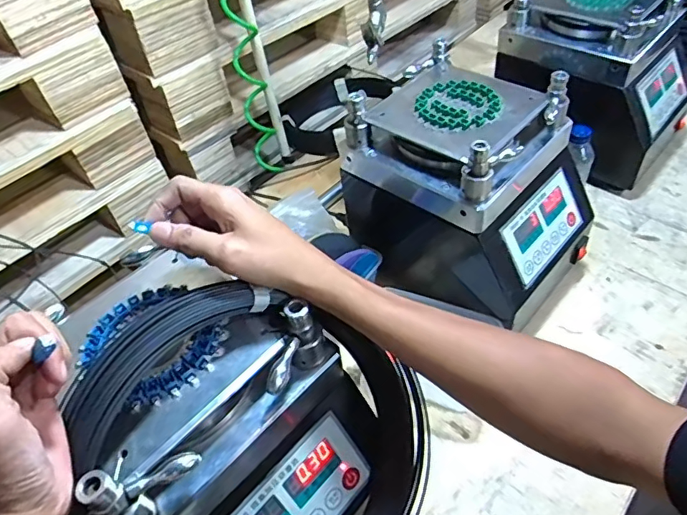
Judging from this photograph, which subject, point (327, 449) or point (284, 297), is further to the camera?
point (327, 449)

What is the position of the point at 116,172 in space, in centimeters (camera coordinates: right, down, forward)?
(-38.9, -14.6, 88.8)

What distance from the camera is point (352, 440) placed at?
0.483 meters

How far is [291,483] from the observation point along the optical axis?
1.479 feet

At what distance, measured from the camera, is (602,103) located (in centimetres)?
83.7

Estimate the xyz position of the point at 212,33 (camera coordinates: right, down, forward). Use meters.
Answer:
(-0.231, -0.396, 0.898)

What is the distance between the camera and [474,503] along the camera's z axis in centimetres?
57.6

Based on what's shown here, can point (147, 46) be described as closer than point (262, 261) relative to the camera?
No

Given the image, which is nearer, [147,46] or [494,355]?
[494,355]

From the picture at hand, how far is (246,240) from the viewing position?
1.278 feet

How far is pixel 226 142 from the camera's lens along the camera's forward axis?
3.348 ft

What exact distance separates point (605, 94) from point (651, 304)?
1.128 ft

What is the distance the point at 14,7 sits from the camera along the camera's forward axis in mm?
676

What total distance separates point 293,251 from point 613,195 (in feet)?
2.293

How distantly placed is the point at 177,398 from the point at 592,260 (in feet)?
2.166

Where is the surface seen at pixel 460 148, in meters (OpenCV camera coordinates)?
(0.133, -0.124, 0.571)

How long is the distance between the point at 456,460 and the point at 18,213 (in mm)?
775

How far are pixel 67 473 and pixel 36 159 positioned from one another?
61.7cm

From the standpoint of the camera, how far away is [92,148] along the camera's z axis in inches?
33.31

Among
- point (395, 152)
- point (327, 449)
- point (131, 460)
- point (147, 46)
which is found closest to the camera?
point (131, 460)

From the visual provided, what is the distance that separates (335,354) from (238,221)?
0.146 meters

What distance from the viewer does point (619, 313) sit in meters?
0.718

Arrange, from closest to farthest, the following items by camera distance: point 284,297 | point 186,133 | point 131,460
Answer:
point 131,460 → point 284,297 → point 186,133
